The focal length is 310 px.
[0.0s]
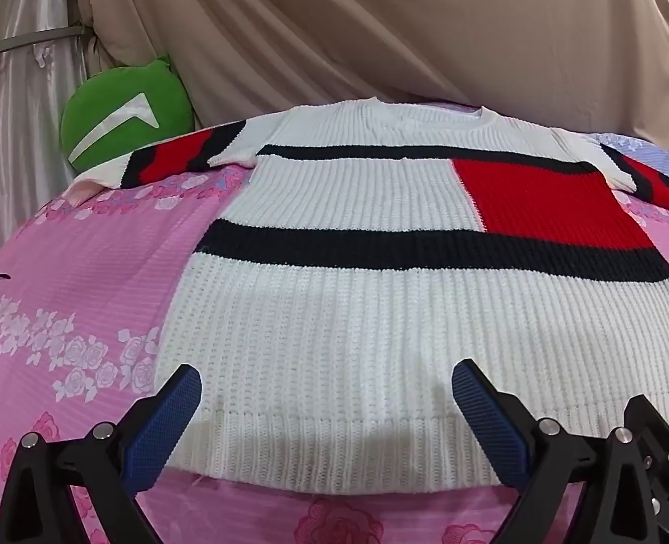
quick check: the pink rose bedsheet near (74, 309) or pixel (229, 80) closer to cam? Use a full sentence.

Of the two, the pink rose bedsheet near (74, 309) and pixel (229, 80), the one nearest the camera is the pink rose bedsheet near (74, 309).

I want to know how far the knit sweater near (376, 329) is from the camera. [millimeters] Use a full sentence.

The depth of the knit sweater near (376, 329) is 160mm.

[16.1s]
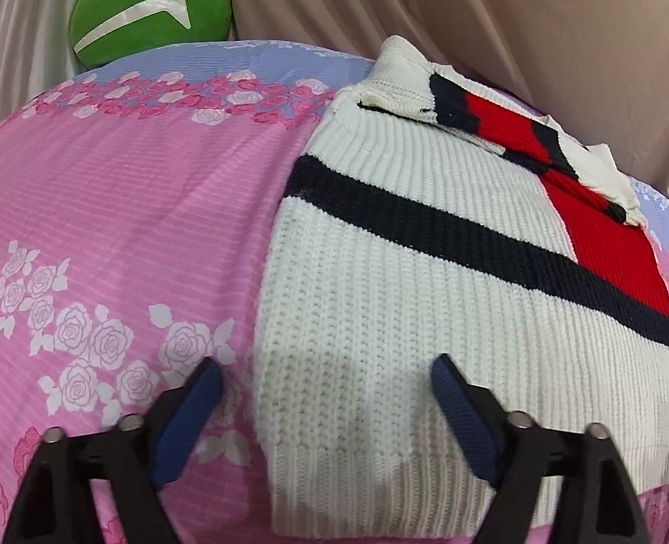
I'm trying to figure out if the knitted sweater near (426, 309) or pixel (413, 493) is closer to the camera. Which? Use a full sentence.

Measured from the camera, the closer of the knitted sweater near (426, 309) and pixel (413, 493) is pixel (413, 493).

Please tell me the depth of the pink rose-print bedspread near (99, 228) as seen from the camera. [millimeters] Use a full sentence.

The distance from the camera to the pink rose-print bedspread near (99, 228) comes out to 147mm.

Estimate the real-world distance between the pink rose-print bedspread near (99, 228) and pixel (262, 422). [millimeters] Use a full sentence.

A string stretched from the pink rose-print bedspread near (99, 228) to pixel (262, 422) would measure 149mm.

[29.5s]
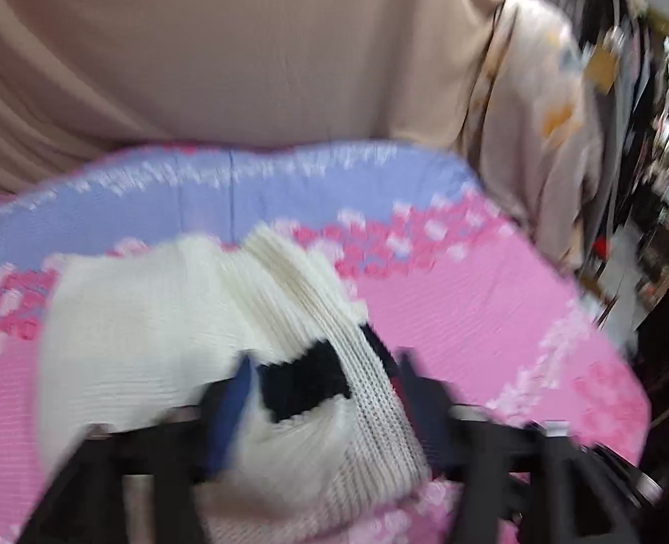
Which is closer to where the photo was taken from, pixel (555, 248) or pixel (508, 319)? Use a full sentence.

Checking pixel (555, 248) against pixel (508, 319), the one with less depth is pixel (508, 319).

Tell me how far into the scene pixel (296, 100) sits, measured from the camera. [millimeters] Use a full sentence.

Relative to the camera, pixel (296, 100) sits at a depth of 480mm.

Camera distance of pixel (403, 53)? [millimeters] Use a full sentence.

The range from the camera to pixel (403, 53) is 469mm.

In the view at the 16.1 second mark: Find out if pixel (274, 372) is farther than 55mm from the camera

yes

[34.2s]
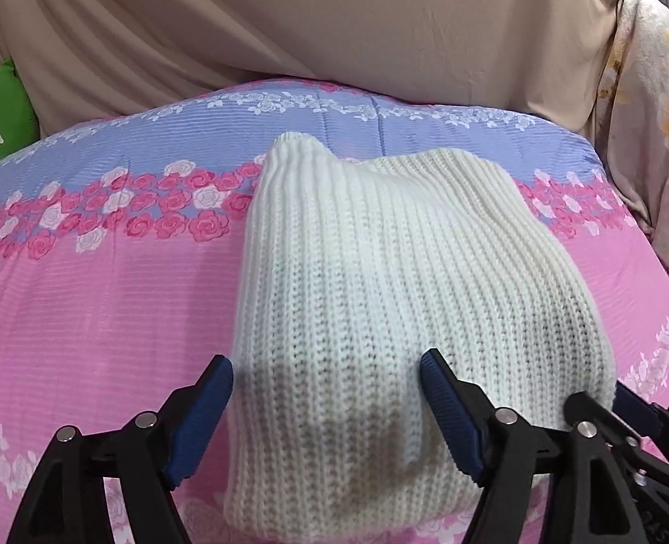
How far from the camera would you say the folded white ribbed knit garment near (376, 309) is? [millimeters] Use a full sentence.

Seen from the camera, the folded white ribbed knit garment near (376, 309) lies at a depth of 128mm.

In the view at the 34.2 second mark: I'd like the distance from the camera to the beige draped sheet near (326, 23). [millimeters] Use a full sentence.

In camera coordinates, the beige draped sheet near (326, 23) has a depth of 355mm.

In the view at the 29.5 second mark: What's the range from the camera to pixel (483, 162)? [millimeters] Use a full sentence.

From the lens, pixel (483, 162) is about 599mm away.

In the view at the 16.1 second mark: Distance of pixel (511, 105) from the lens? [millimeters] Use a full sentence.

Pixel (511, 105) sits 368mm from the camera.

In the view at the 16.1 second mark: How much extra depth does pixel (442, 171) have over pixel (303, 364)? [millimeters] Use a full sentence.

The range offset of pixel (442, 171) beyond pixel (303, 364) is 106mm.

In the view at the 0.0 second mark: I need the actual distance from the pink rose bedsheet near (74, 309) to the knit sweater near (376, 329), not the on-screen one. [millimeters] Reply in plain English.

Straight-line distance, the pink rose bedsheet near (74, 309) to the knit sweater near (376, 329): 251mm.

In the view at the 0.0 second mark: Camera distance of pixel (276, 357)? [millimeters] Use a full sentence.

Pixel (276, 357) appears at a camera distance of 152mm.

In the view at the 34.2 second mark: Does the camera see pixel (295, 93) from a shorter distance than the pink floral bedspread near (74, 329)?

no

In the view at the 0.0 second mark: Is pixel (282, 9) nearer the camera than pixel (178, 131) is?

yes

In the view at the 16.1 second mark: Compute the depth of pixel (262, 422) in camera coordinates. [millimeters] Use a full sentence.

The depth of pixel (262, 422) is 99mm.

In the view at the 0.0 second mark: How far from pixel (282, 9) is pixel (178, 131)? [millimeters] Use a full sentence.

Between pixel (178, 131) and pixel (282, 9), the distance is 360mm.

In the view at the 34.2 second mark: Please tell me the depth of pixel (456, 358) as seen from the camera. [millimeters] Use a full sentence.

As far as I can tell, pixel (456, 358) is 121mm from the camera.

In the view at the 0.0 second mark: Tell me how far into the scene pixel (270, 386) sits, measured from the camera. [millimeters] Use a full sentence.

Pixel (270, 386) sits 140mm from the camera.

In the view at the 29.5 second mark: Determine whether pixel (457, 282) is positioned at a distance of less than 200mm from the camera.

no

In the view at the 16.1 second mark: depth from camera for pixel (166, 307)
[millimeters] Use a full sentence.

The camera sees pixel (166, 307) at a depth of 128mm.

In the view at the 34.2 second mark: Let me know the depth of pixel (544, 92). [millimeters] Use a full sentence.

From the lens, pixel (544, 92) is about 425mm away.

